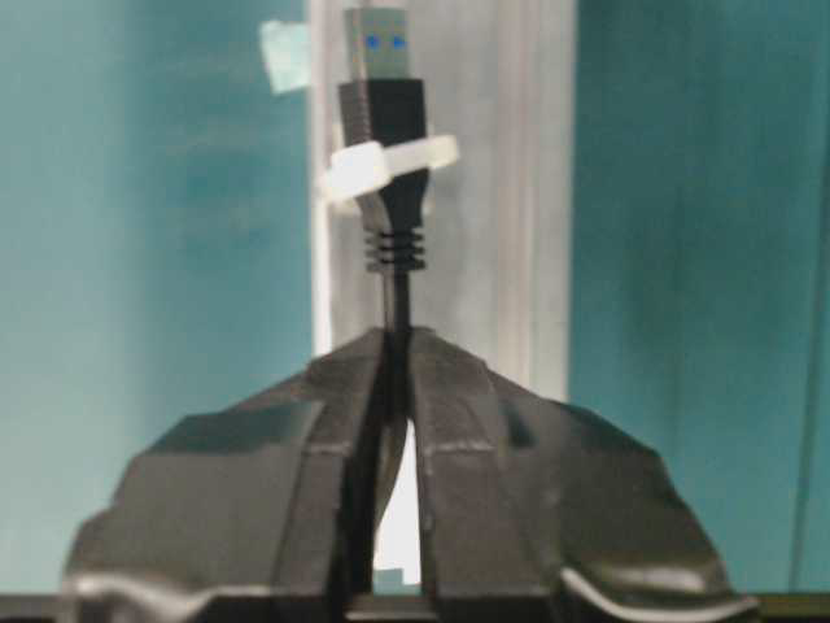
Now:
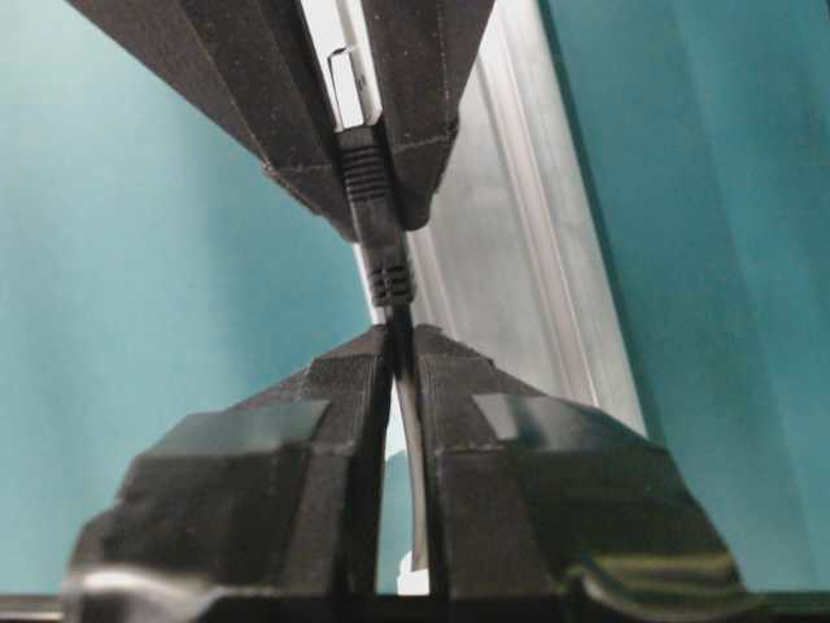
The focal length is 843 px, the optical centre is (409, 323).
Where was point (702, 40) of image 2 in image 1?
out of view
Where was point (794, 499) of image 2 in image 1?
[678, 239]
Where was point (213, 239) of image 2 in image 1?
out of view
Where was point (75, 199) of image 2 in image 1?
out of view
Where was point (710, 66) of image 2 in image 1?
out of view
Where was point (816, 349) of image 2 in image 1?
[737, 93]
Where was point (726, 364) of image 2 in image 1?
[651, 84]
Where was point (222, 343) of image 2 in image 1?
out of view
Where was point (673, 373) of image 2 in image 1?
[598, 80]
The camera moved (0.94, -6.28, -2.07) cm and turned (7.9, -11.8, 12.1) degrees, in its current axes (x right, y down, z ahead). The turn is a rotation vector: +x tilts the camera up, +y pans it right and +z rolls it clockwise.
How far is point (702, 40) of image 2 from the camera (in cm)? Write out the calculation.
Match in image 1: out of view, so can't triangulate
Depth by eye ≈ 23.9 cm
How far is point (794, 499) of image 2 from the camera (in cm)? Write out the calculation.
Match in image 1: (678, 239)
Lens distortion: small
Corrected for the turn = (678, 239) rotated by (-7.9, 11.8, -12.1) degrees = (867, 274)
Shift in y = 274 − 499 = -225 px
Pixels from centre = 274 − 323 = -49 px
Depth = (focal length × move down − pixels from centre × move ahead) / shift = (843 × (-6.28) − (-49) × (-2.07)) / (-225) = (-5294.04 − 101.43) / (-225) = -5395.47 / (-225) = 24.0 cm
